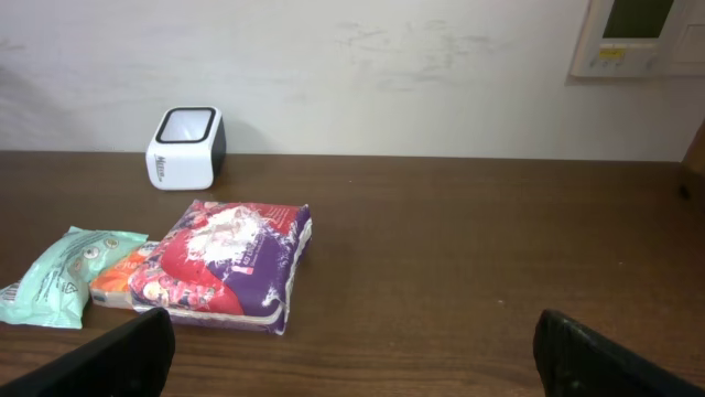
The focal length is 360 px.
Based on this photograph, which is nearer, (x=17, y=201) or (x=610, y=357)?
(x=610, y=357)

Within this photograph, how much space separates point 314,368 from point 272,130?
0.430 metres

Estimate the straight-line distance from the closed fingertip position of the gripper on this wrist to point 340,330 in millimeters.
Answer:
220

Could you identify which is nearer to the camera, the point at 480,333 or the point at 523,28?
the point at 480,333

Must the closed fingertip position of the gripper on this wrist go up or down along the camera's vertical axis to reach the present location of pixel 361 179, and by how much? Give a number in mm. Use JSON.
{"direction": "up", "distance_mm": 62}

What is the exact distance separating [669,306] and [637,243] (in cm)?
10.3

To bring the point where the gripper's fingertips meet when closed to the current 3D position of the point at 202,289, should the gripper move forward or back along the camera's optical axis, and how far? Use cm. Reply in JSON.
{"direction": "forward", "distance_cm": 17.6}

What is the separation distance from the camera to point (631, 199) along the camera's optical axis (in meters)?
0.501

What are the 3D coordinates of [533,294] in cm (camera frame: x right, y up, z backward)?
(17.6, -9.3, -33.9)

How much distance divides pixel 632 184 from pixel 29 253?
0.800 m

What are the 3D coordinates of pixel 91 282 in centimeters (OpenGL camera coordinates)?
(-22.5, -7.5, -31.0)

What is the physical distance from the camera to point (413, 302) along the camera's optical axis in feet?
1.080

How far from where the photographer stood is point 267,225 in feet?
1.063

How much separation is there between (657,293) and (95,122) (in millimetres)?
814

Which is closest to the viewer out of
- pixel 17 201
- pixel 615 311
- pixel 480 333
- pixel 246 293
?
pixel 246 293

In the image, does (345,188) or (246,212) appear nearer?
(246,212)

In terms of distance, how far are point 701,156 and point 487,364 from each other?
593mm

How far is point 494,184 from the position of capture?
53.4 cm

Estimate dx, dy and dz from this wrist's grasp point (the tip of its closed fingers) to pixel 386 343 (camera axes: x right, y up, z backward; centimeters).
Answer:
(3.0, -8.4, -19.6)

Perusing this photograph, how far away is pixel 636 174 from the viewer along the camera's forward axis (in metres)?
0.568

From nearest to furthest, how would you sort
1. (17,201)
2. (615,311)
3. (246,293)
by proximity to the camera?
(246,293) < (615,311) < (17,201)

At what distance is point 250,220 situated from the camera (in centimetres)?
33.0

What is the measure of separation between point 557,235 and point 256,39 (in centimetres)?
49.3

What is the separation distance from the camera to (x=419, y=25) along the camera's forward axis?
0.516 m

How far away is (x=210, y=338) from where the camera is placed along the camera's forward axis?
0.293 m

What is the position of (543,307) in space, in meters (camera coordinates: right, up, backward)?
(0.178, -0.101, -0.325)

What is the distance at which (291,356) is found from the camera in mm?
278
